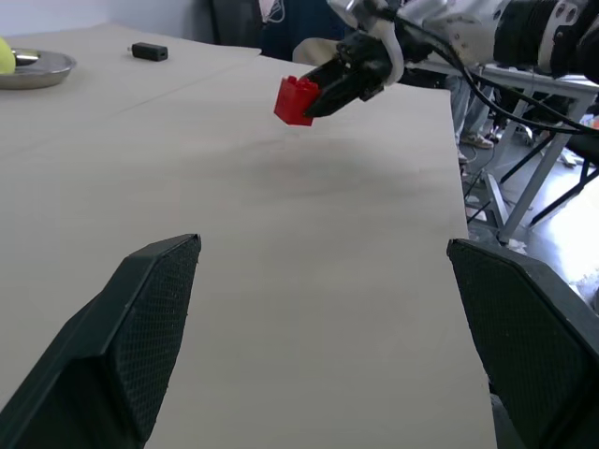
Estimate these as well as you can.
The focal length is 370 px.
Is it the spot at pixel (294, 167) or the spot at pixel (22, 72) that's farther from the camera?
The spot at pixel (22, 72), it's more distant.
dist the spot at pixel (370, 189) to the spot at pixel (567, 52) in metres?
They're about 0.194 m apart.
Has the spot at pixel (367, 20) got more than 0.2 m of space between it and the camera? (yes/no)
yes
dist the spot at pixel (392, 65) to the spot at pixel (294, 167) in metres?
About 0.134 m, straight-line.
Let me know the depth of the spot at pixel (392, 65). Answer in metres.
Roughly 0.345 m.
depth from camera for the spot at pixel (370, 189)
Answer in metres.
It's about 0.349 m away.
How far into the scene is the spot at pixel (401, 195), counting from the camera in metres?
0.349 m.
